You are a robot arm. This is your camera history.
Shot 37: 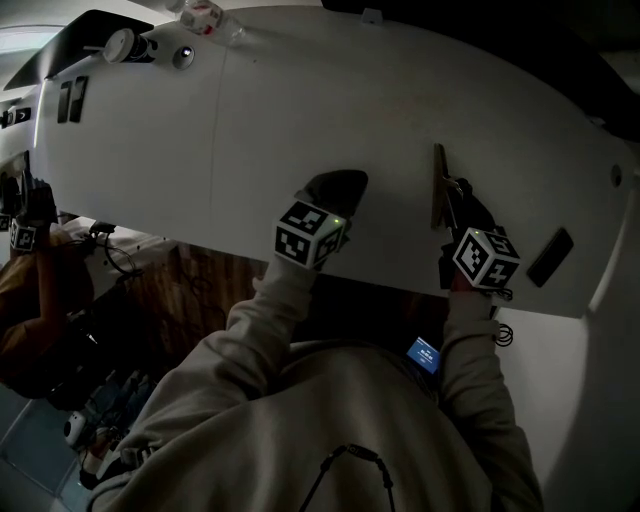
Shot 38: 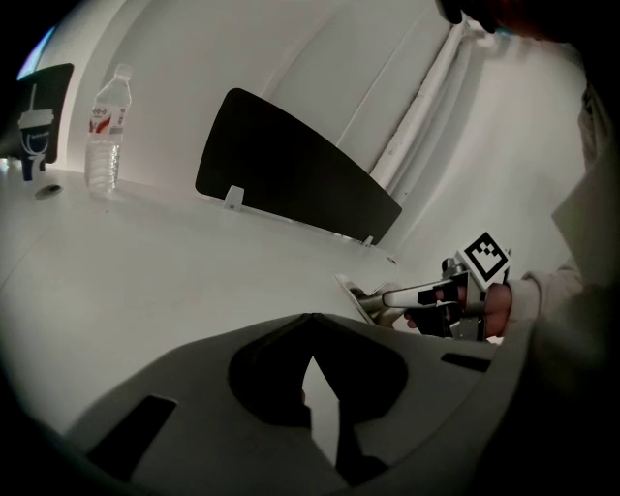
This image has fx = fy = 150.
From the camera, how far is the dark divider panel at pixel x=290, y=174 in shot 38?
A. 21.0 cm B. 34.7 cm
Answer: B
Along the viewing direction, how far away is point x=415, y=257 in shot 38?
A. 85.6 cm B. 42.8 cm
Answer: A
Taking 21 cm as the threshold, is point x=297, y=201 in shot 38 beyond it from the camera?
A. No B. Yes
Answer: B
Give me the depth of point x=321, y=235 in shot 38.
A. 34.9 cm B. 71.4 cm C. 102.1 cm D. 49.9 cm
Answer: D
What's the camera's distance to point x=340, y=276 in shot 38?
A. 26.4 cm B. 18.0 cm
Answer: A
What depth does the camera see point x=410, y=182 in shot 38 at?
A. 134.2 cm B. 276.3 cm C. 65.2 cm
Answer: C
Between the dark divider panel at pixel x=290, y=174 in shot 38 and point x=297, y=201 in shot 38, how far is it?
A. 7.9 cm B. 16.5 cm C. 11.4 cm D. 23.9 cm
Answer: A
